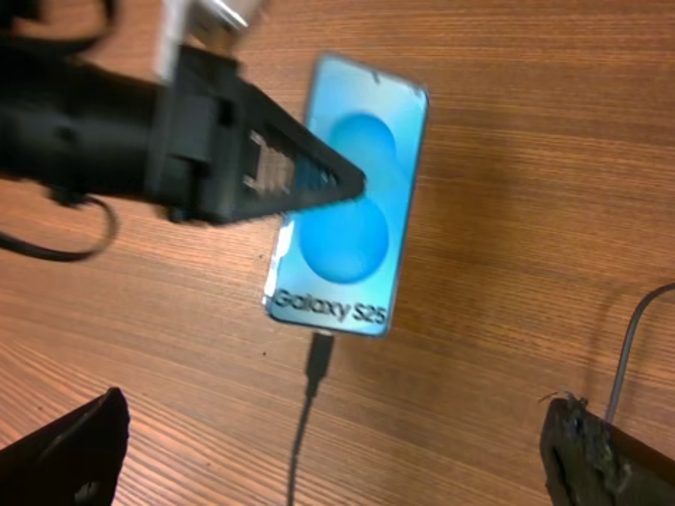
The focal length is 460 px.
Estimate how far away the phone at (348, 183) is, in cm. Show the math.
Actual size ≈ 14.5 cm
Endpoints: (323, 327), (369, 67)
Size in the image = √((369 − 323)² + (327 − 67)²) = 264 px
Depth = focal length × actual size / size in the image = 460 × 14.5 / 264 = 25.3 cm
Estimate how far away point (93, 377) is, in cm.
42.7
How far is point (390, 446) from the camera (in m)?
0.321
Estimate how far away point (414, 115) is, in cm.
26.0
